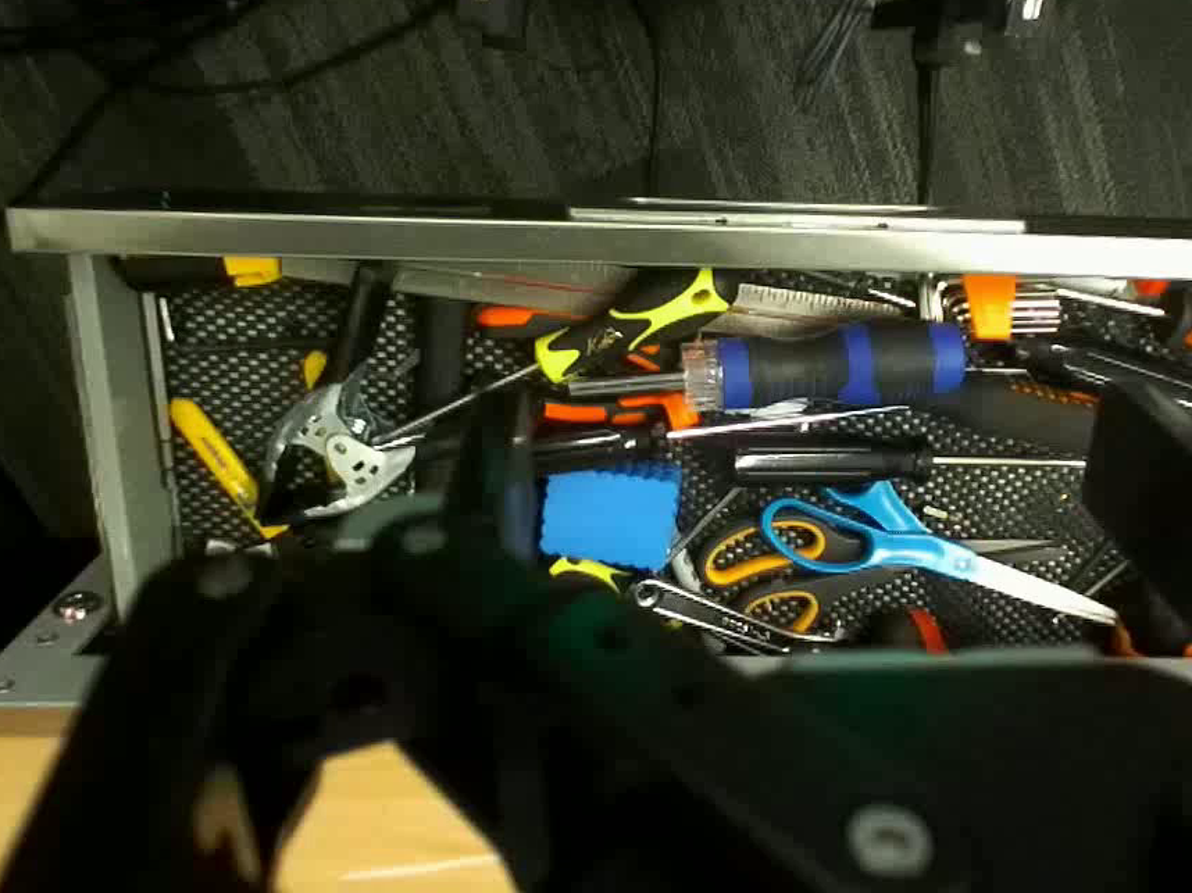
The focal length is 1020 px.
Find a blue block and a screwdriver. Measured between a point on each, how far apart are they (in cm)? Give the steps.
Blue block: pixel (607, 506), depth ≈ 53.8 cm
Screwdriver: pixel (675, 297), depth ≈ 49.4 cm
Gap in the image plane ≈ 11.2 cm
Depth gap = 53.8 - 49.4 = 4.4 cm
Straight-line distance = sqrt(gap in the image plane^2 + depth gap^2) = sqrt(11.2^2 + 4.4^2) = 12.0 cm
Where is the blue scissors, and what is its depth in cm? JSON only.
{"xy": [898, 543], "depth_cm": 56.4}
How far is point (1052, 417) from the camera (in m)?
0.541
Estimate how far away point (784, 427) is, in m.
0.545
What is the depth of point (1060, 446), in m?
0.554
